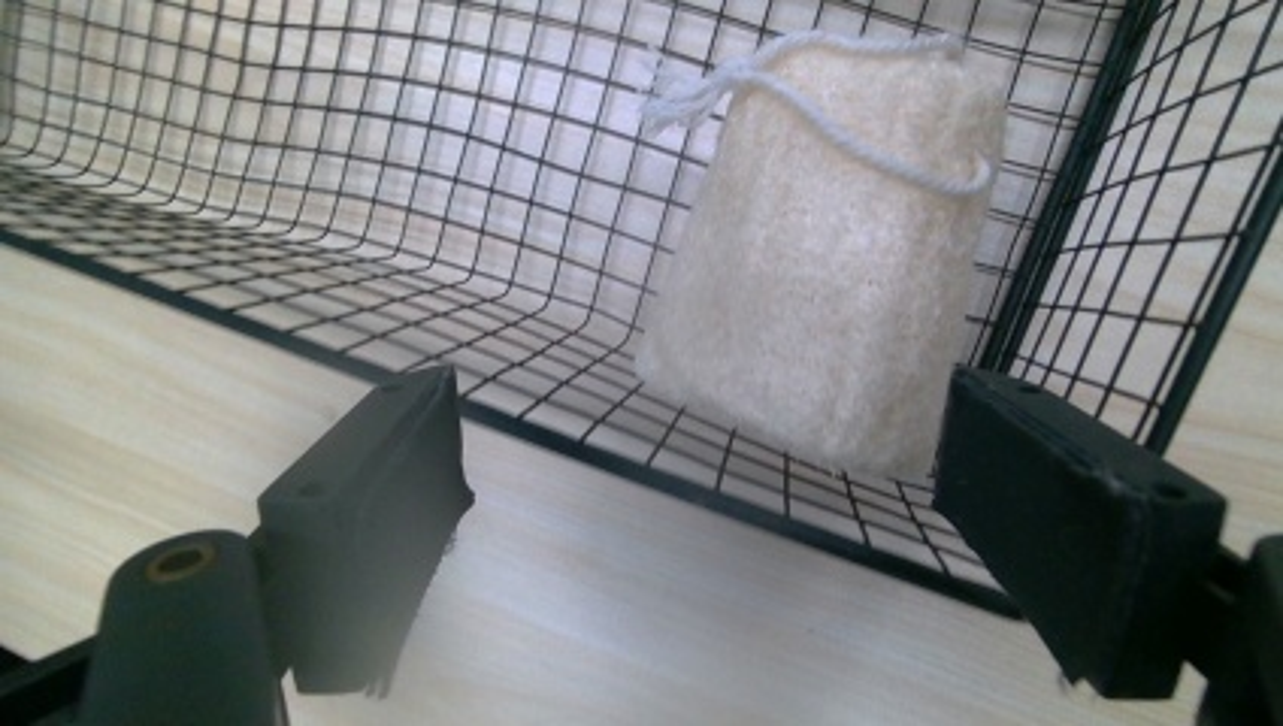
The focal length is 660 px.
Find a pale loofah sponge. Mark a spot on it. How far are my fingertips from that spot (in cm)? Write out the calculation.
Where the fingertips would meet: at (692, 400), depth: about 11.2 cm
Pale loofah sponge: at (803, 340), depth: about 11.8 cm
Ahead = object depth - fingertip depth = 11.8 - 11.2 = 0.6 cm
Right of the fingertips: about 2.0 cm
Down from the fingertips: about -1.0 cm
Straight-line distance = sqrt(ahead^2 + right^2 + down^2) = sqrt(0.6^2 + 2.0^2 + (-1.0)^2) = 2.3 cm
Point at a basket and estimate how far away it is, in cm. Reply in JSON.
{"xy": [361, 173], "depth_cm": 21.1}
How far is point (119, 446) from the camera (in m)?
0.250
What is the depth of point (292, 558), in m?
0.063
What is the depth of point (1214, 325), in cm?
9.2
